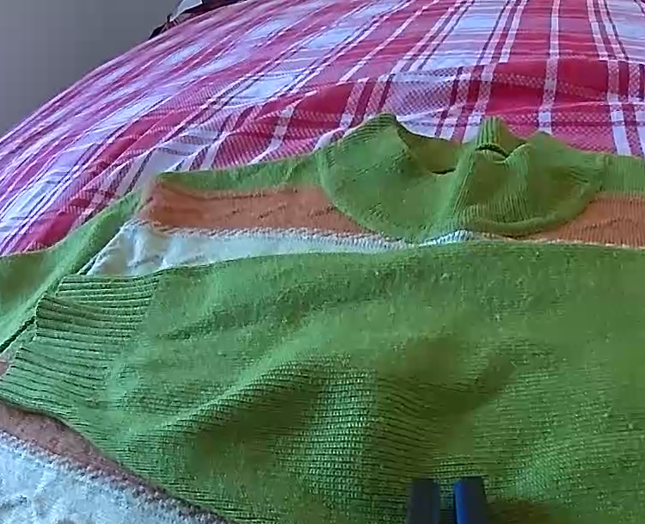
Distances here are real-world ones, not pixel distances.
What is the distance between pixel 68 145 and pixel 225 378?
17.92 inches

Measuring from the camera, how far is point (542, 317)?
0.467 feet

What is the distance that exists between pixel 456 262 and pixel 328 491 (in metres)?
0.087

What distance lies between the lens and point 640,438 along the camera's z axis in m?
0.099

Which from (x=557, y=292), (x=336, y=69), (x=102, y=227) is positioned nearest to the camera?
(x=557, y=292)

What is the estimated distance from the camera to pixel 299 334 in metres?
0.160

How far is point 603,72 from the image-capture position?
0.299m

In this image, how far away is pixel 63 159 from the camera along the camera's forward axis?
0.469 metres

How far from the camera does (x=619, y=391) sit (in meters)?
0.112

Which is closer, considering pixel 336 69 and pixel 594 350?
pixel 594 350

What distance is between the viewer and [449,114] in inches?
12.04

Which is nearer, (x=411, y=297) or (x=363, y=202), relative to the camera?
(x=411, y=297)

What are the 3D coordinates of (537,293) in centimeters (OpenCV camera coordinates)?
(6.4, 0.9, 15.0)

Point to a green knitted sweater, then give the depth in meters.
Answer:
(605,385), 0.114 meters

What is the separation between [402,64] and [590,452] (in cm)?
38.5

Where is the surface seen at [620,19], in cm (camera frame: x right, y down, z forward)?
(30.5, -28.7, 47.6)

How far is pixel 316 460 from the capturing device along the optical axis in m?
0.119

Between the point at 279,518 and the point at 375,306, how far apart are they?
7.3 centimetres
